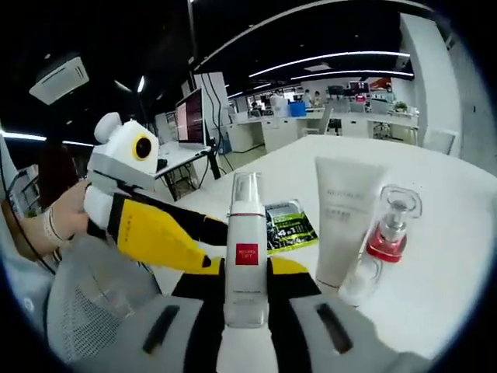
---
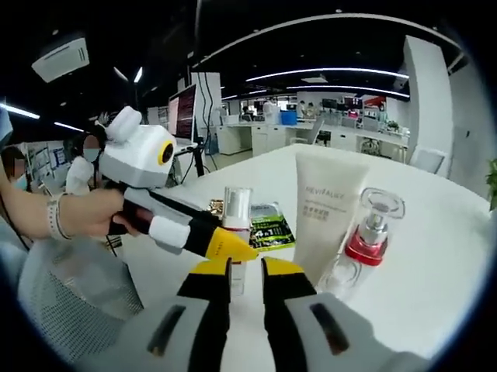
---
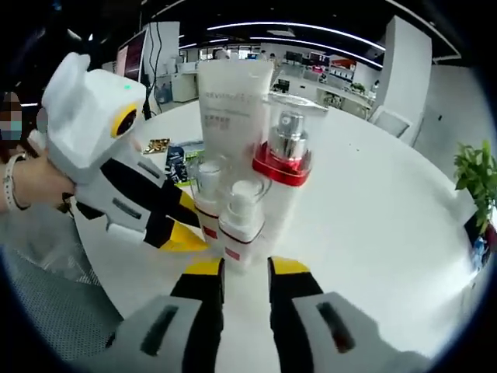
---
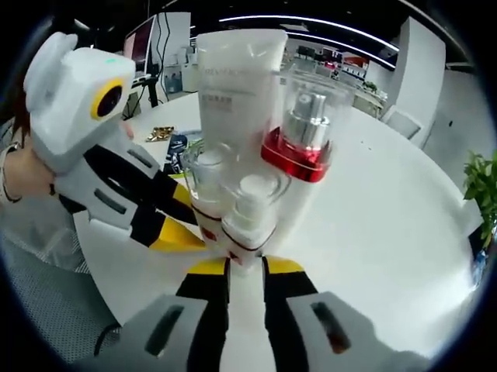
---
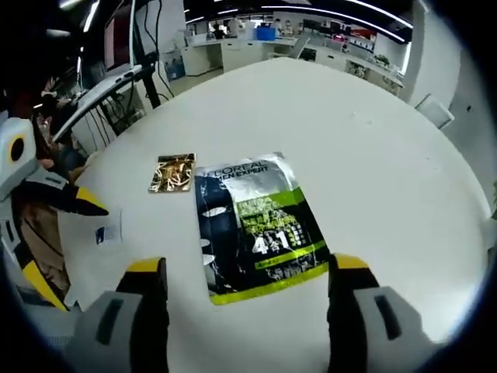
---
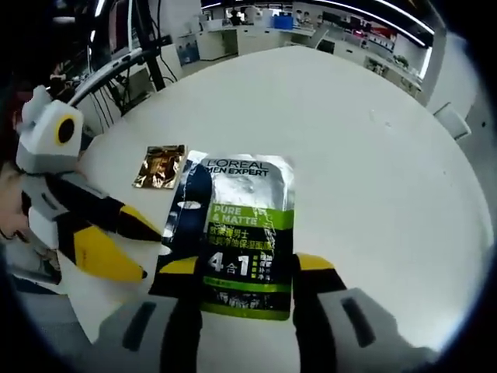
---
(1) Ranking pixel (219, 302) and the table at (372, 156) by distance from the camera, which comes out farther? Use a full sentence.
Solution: Seen from the camera, of pixel (219, 302) and the table at (372, 156) the further one is the table at (372, 156).
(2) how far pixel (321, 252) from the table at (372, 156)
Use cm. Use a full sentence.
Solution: Pixel (321, 252) and the table at (372, 156) are 16 centimeters apart.
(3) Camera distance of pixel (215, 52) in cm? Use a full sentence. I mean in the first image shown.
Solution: Along the camera's viewing axis, pixel (215, 52) is 287 centimeters out.
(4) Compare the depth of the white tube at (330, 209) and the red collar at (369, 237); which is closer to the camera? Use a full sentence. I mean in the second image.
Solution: Between the white tube at (330, 209) and the red collar at (369, 237), the one closer to the camera is the red collar.
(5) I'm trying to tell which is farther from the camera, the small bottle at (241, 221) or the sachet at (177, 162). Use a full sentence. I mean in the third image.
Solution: Of the small bottle at (241, 221) and the sachet at (177, 162), the camera is farther from the sachet.
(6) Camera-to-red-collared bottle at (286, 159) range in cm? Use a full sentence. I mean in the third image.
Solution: The camera sees the red-collared bottle at (286, 159) at a depth of 10 centimeters.
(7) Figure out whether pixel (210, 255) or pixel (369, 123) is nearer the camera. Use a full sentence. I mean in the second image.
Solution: The nearer to the camera, of pixel (369, 123) and pixel (210, 255), is pixel (210, 255).
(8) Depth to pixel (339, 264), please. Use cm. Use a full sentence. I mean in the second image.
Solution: The estimated depth of pixel (339, 264) from the camera is 10 centimeters.
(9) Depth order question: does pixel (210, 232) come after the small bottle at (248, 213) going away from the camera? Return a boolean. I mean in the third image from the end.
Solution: true
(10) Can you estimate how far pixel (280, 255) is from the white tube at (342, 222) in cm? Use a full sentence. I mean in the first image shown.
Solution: The distance separating the white tube at (342, 222) and pixel (280, 255) is roughly 17 centimeters.
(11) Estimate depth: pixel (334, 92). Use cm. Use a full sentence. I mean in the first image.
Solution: The distance from the camera to pixel (334, 92) is 381 centimeters.
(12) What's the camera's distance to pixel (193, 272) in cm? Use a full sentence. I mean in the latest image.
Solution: Looking through the camera, pixel (193, 272) is about 8 centimeters away.
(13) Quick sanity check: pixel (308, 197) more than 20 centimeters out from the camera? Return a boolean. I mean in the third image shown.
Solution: true
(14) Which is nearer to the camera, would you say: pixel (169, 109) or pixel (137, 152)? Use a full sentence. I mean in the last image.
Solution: Between pixel (169, 109) and pixel (137, 152), the lens is nearest to pixel (137, 152).
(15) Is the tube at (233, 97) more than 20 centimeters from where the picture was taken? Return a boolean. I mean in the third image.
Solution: false
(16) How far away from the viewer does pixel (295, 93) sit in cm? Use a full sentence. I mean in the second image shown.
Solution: Measured from the camera, pixel (295, 93) is 499 centimeters away.
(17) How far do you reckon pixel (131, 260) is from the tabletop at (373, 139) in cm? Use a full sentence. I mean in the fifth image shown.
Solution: The tabletop at (373, 139) lies at a distance from pixel (131, 260) of about 42 centimeters.
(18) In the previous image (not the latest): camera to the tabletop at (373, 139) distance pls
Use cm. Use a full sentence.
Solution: The tabletop at (373, 139) appears at a camera distance of 23 centimeters.
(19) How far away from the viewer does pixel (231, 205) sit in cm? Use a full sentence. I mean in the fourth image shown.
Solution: The image puts pixel (231, 205) at a depth of 9 centimeters.
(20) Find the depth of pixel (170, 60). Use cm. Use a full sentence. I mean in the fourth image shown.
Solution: Pixel (170, 60) lies at roughly 265 centimeters from the camera.
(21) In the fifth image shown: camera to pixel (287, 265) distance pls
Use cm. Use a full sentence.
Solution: The z-distance from the camera to pixel (287, 265) is 13 centimeters.
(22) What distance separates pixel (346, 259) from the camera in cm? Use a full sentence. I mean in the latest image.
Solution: From where the picture was taken, pixel (346, 259) is about 11 centimeters away.
